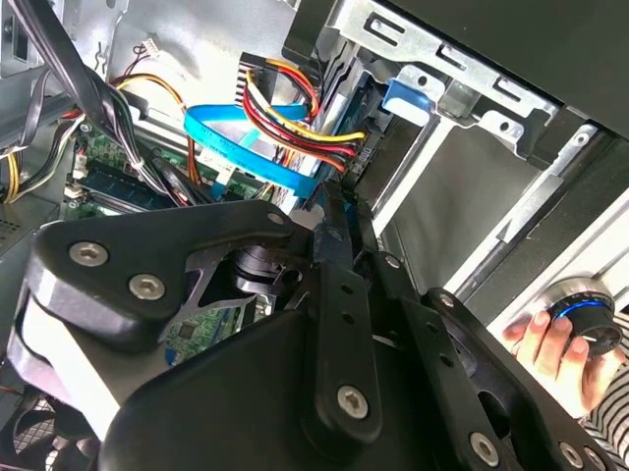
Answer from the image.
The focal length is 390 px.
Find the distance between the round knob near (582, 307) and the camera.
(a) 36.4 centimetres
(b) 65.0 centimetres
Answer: a
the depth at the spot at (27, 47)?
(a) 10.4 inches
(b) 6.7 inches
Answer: a
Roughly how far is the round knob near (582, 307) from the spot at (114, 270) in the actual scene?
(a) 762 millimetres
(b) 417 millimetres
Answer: b
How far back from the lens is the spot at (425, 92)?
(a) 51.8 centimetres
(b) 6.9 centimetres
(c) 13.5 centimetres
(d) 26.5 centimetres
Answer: c
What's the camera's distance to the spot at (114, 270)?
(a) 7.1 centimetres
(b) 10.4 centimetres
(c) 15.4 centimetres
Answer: a
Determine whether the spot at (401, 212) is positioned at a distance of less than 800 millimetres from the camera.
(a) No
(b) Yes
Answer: b
